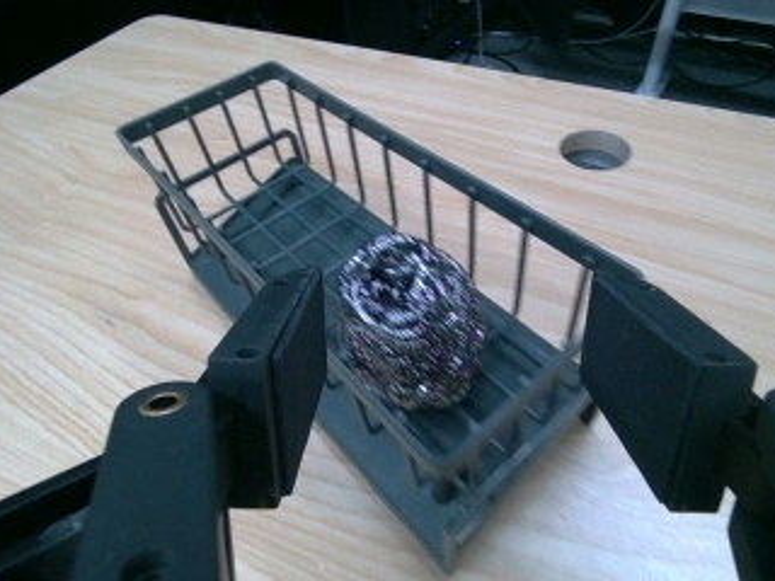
Planning a pinch grasp: is the steel-wool ball narrower than the 2.1 cm finger gap? Answer: No
What's the depth of the steel-wool ball in this frame? Reply in plain English. Answer: About 16.6 cm.
